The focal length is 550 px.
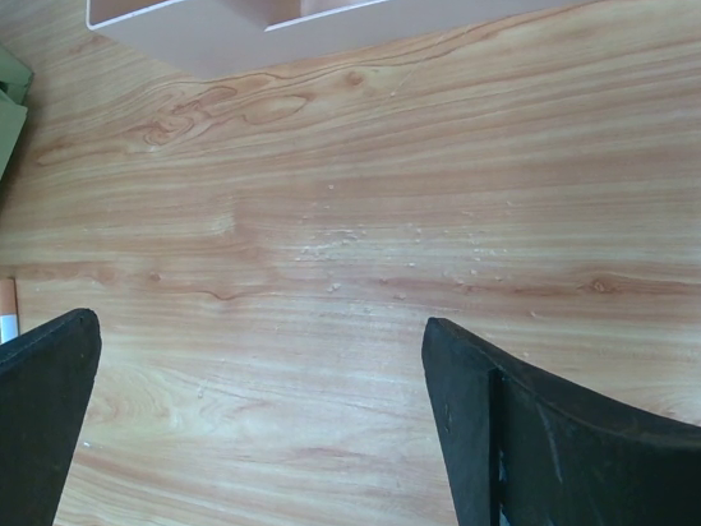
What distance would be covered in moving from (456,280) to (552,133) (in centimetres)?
7.9

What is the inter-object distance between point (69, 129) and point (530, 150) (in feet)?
1.104

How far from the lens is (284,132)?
1.045ft

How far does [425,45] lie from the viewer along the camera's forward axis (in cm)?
28.3

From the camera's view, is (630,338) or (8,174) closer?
(630,338)

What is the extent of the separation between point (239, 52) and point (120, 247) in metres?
0.165

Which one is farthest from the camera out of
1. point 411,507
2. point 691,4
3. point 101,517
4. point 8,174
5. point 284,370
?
point 8,174

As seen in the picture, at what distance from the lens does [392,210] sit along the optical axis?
289 millimetres

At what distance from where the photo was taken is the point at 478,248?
0.886 feet

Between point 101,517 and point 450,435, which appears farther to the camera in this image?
point 101,517

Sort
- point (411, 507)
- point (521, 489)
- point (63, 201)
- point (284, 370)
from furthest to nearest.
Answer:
point (63, 201), point (284, 370), point (411, 507), point (521, 489)

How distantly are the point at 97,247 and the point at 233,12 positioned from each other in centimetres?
21.4

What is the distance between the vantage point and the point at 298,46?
0.972ft

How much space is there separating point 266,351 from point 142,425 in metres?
0.117

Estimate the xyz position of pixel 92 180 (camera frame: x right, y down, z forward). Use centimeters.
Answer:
(-19.4, -6.2, 38.9)

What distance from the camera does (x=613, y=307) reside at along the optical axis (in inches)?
9.68

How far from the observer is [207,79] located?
0.345 metres

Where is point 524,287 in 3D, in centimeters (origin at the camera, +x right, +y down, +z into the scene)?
(7.8, 1.1, 26.1)

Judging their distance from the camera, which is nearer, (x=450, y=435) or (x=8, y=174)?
(x=450, y=435)

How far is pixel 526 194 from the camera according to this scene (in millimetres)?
262

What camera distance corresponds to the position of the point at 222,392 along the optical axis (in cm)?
33.2

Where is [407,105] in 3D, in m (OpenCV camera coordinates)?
(0.029, -0.081, 0.287)

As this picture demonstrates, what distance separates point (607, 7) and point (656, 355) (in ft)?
0.490
